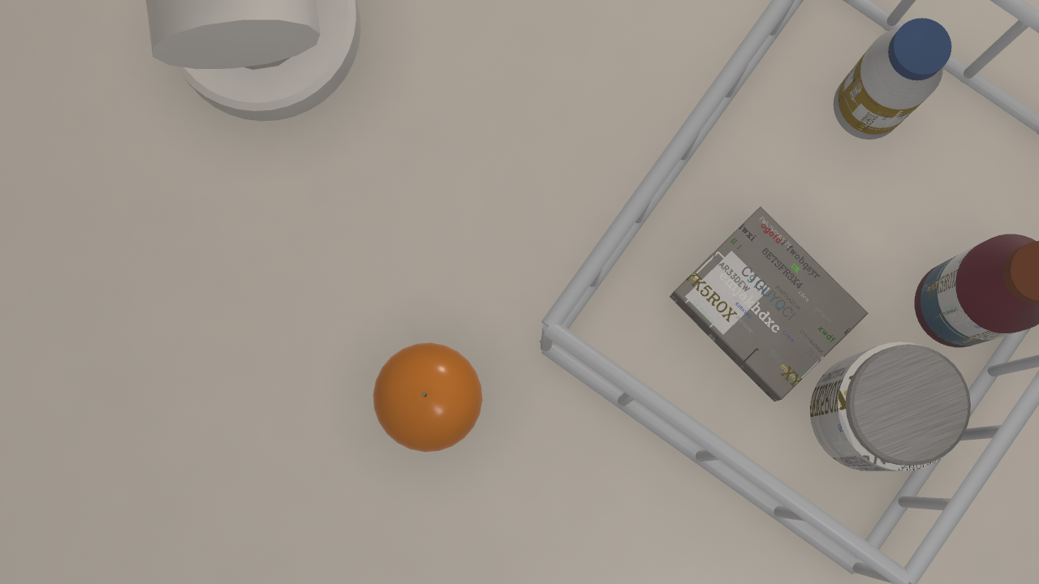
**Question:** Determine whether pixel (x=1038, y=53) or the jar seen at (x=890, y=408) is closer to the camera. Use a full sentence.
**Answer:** Of pixel (x=1038, y=53) and the jar seen at (x=890, y=408), the camera is closer to the jar seen at (x=890, y=408).

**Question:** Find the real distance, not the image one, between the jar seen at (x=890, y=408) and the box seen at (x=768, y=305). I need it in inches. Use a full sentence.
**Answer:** The jar seen at (x=890, y=408) and the box seen at (x=768, y=305) sit about 4.5 inches from each other.

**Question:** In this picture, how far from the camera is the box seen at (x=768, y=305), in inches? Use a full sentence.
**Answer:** The camera is separated from the box seen at (x=768, y=305) by 36.8 inches.

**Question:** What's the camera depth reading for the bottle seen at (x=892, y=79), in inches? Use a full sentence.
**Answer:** Along the camera's viewing axis, the bottle seen at (x=892, y=79) is 34.2 inches out.

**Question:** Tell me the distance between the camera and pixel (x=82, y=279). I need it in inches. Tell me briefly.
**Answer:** The distance between the lens and pixel (x=82, y=279) is 38.2 inches.

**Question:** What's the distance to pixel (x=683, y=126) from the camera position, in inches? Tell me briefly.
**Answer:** Pixel (x=683, y=126) sits 33.2 inches from the camera.

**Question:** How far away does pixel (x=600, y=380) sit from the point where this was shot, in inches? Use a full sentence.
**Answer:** Relative to the camera, pixel (x=600, y=380) sits at a depth of 37.4 inches.

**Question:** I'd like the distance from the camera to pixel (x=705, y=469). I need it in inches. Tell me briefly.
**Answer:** Measured from the camera, pixel (x=705, y=469) is 37.3 inches away.

